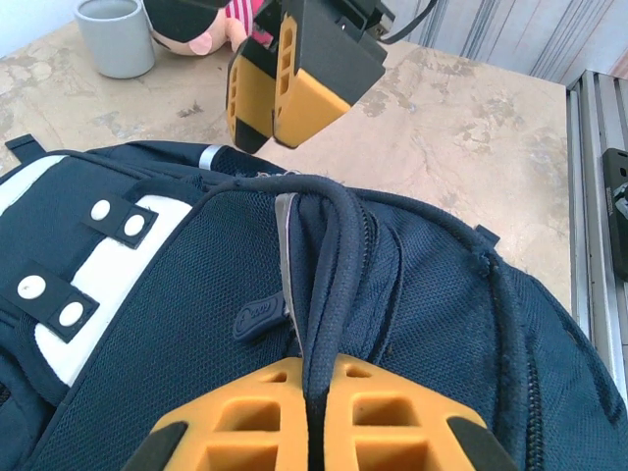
Give the depth of the surface at (138, 87) relative to the camera. In centimeters, please. 47.0 cm
Can the camera see the toy right now? yes
The cup — depth? In centimeters, please. 43.4 cm
Determine the distance from the surface at (405, 203) to the surface at (500, 85). In centimeters, please. 51.3 cm
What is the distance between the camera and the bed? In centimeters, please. bed not found
